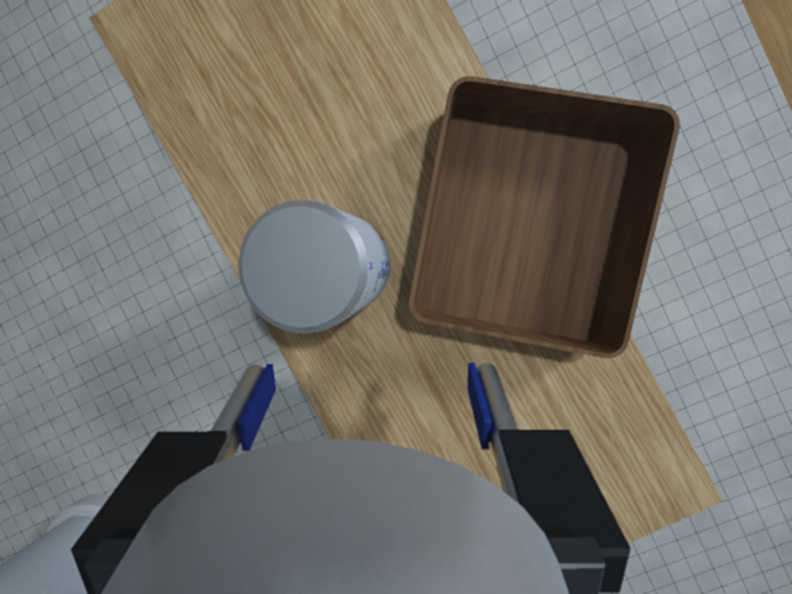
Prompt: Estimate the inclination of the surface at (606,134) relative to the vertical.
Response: approximately 90 degrees

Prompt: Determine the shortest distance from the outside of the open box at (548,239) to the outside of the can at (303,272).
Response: approximately 21 millimetres

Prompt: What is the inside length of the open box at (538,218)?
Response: approximately 153 millimetres

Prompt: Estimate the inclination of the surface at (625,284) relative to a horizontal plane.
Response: approximately 90 degrees

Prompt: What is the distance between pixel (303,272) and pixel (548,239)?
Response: approximately 187 millimetres

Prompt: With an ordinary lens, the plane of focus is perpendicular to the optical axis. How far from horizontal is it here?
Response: approximately 8 degrees

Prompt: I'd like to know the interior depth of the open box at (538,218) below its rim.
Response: approximately 47 millimetres

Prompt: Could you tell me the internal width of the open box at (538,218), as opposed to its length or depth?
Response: approximately 136 millimetres

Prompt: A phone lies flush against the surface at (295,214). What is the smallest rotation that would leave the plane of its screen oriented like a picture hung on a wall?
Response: approximately 90 degrees

